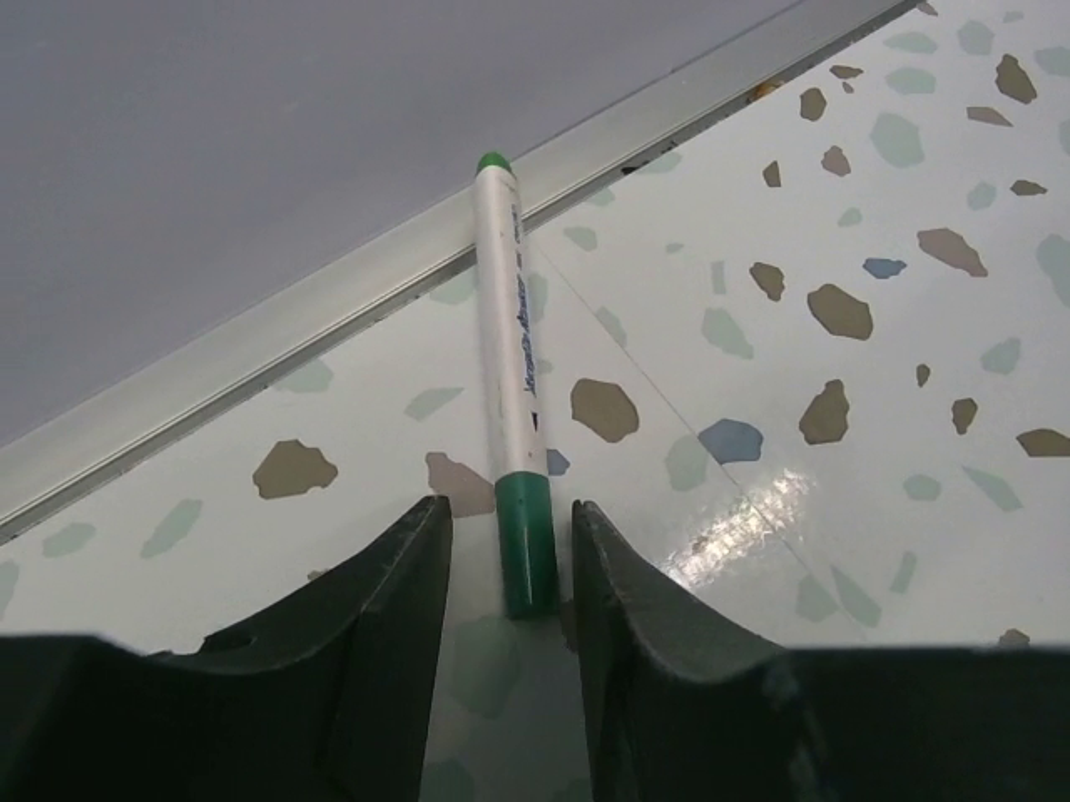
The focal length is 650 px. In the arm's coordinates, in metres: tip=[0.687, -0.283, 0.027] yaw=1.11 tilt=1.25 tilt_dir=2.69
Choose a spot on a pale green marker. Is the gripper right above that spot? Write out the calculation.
Pale green marker: at (522, 483)
Going straight down, the gripper lands at: (509, 513)
Offset right in the picture: about 0.004 m
Offset up in the picture: about 0.006 m
Picture right, in the arm's axes = (cos(yaw), sin(yaw)) = (cos(1.11), sin(1.11)) = (0.445, 0.896)
Picture up, in the arm's axes = (-sin(yaw), cos(yaw)) = (-0.896, 0.445)
Move = offset right * picture right + offset up * picture up = 0.004 * (0.445, 0.896) + 0.006 * (-0.896, 0.445) = (-0.004, 0.006) m
Goal = tip + move = (0.687, -0.283) + (-0.004, 0.006) = (0.683, -0.277) m
Distance to move = sqrt((-0.004)^2 + 0.006^2) = 0.007 m
Lined up (within 0.02 m)? 0.007 < 0.02, so yes
